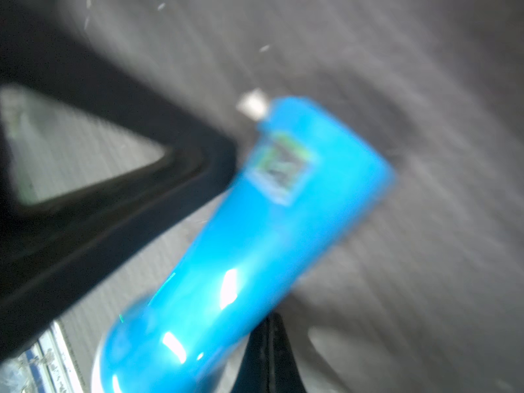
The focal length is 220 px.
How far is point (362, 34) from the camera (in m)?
0.074
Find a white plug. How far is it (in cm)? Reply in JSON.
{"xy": [252, 103], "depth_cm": 9.3}
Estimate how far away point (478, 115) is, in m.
0.064
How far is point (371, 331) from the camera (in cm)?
7.9
